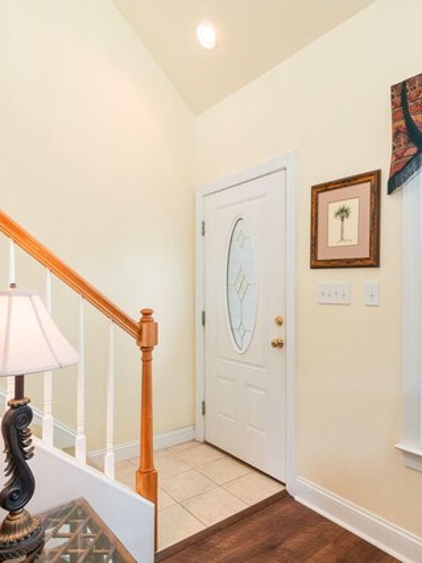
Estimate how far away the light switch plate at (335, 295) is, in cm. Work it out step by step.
Edge pixels: (316, 293), (350, 293)
True size ≈ 18.8 cm
Size in the image = 350 - 316 = 34 px
Focal length ≈ 370 px
Distance from the camera = focal length · true size / size in the image = 370 · 18.8 / 34 = 204.6 cm
